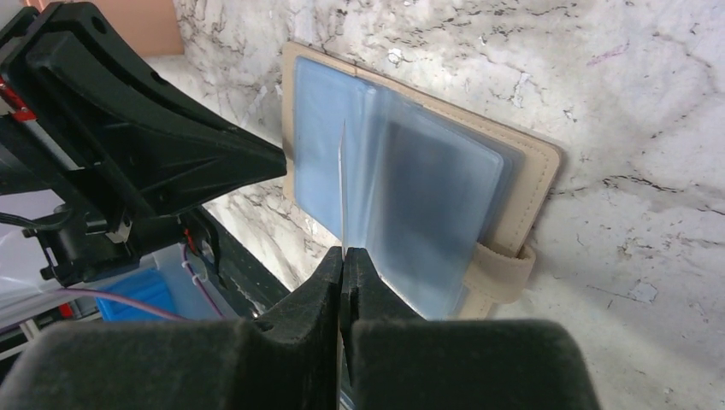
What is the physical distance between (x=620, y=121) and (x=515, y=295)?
0.072m

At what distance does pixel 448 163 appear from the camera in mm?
146

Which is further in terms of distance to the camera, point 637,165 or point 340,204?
point 340,204

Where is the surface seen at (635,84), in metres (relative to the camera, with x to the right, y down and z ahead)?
(0.078, -0.035, 0.105)

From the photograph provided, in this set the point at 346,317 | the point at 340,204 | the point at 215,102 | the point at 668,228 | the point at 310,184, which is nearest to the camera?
the point at 346,317

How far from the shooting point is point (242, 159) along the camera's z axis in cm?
21.0

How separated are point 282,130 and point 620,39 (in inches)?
7.48

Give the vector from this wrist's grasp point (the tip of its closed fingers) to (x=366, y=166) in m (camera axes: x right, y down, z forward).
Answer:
(0.007, -0.039, 0.035)

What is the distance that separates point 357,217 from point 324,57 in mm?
85

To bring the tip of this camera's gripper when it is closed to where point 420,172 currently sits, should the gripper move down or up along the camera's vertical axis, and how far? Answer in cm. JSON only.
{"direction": "up", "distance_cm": 3.3}

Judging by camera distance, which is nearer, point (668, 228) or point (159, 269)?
point (668, 228)

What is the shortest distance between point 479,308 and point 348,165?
94 mm

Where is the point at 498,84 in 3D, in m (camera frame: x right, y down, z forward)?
(0.048, -0.044, 0.134)

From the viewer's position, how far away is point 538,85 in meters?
0.124

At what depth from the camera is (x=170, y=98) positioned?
0.622 ft

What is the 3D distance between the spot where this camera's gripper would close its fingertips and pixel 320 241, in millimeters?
116

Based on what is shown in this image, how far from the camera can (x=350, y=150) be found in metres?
0.188

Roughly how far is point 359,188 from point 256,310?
0.266 m

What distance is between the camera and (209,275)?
49.2cm

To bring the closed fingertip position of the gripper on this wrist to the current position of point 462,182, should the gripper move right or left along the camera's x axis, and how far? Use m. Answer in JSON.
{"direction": "right", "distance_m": 0.044}

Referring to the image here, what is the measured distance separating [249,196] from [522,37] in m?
0.259

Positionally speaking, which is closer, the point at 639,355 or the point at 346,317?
the point at 346,317

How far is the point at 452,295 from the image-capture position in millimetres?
164

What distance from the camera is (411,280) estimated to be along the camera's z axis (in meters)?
0.183

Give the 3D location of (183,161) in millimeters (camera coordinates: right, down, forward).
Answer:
(-99, -25, 200)

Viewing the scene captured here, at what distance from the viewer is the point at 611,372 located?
139 millimetres

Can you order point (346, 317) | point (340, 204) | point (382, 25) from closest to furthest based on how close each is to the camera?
point (346, 317)
point (382, 25)
point (340, 204)
